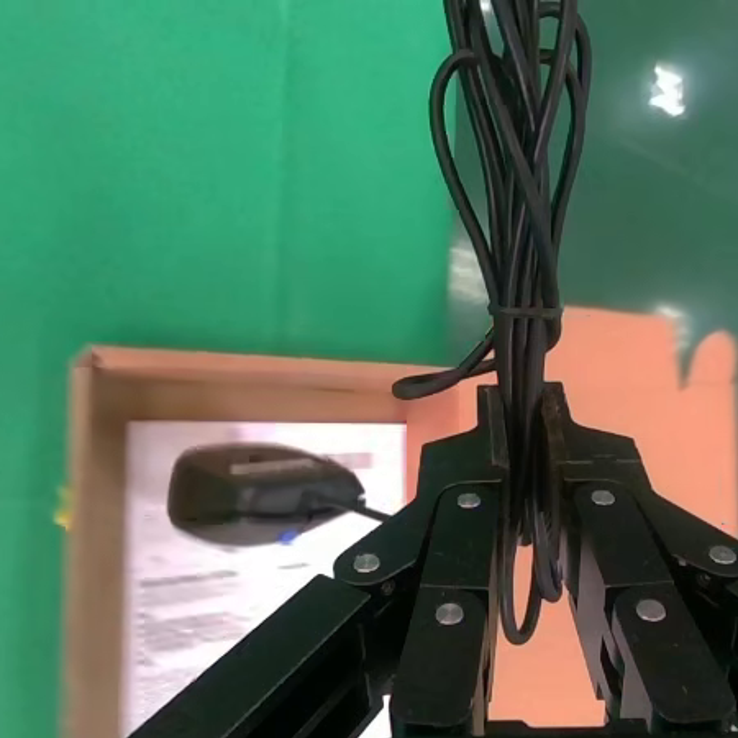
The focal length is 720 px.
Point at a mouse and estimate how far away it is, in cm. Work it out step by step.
Position in the image: (261, 489)
Opposite edges: (168, 494), (363, 494)
Size in the image = 363 − 168 = 195 px
True size ≈ 9.6 cm
Depth = focal length × true size ÷ size in the image = 720 × 9.6 ÷ 195 = 35.4 cm
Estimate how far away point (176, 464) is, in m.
0.33
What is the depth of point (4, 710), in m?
0.28
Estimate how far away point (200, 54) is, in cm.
36.2
